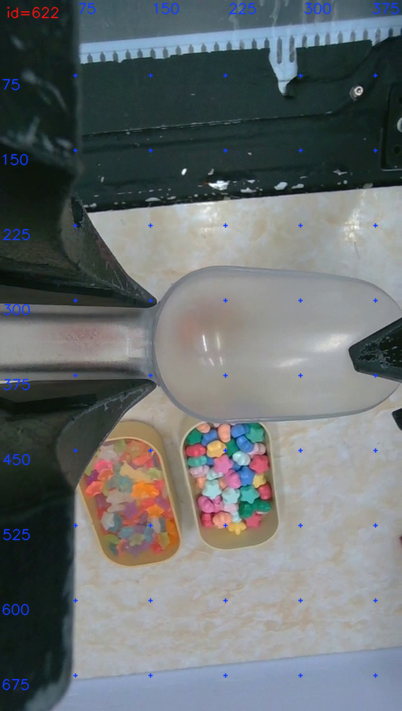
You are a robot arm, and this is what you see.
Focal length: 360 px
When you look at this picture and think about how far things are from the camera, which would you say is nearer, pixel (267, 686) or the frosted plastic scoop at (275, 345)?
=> The frosted plastic scoop at (275, 345).
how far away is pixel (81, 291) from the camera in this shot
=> Around 7.8cm.
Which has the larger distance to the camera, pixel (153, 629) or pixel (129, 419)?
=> Pixel (153, 629).
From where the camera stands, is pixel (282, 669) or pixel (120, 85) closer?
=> Pixel (120, 85).
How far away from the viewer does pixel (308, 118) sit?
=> Around 33.2cm.
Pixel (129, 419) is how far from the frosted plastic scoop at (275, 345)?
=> Around 33.7cm.
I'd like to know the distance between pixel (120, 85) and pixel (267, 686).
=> Around 84.1cm.
